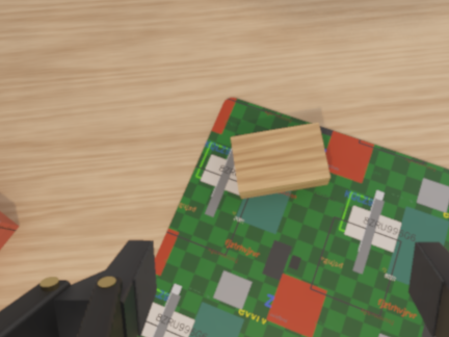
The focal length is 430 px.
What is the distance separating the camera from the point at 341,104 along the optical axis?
445 mm

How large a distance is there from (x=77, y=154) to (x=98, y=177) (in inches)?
1.40

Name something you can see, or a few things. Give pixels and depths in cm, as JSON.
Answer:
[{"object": "block", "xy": [280, 160], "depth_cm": 40.5}]

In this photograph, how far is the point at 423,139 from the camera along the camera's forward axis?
0.423 meters

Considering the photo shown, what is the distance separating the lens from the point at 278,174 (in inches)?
15.81

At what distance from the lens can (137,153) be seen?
1.516 ft

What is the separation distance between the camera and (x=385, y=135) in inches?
16.90

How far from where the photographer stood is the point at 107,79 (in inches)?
19.30

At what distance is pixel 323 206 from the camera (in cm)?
41.8

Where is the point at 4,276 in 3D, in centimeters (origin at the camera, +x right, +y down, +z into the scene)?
(-21.2, 10.4, 44.8)

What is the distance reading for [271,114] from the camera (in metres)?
0.450

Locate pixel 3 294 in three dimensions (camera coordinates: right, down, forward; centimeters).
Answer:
(-21.0, 11.9, 44.3)
